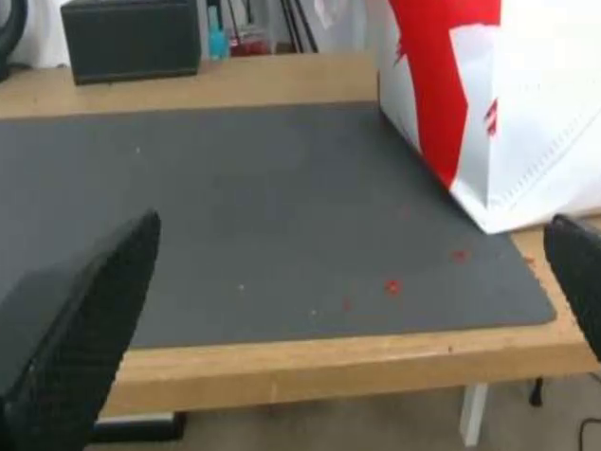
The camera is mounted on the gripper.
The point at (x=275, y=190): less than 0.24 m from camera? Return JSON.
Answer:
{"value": false}
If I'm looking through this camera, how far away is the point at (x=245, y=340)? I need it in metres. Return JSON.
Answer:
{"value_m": 0.308}
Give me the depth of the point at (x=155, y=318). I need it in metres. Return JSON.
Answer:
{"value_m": 0.324}
